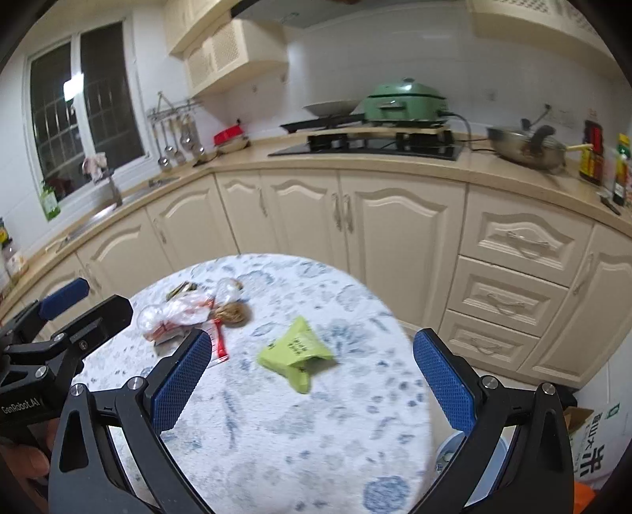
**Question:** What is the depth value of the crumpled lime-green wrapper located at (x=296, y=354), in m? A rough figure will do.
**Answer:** 0.23 meters

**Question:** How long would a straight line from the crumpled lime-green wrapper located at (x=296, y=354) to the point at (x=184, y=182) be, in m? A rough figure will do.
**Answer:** 1.18 meters

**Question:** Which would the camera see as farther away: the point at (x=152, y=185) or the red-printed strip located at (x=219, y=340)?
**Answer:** the point at (x=152, y=185)

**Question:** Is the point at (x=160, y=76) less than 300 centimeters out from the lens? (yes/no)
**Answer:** yes

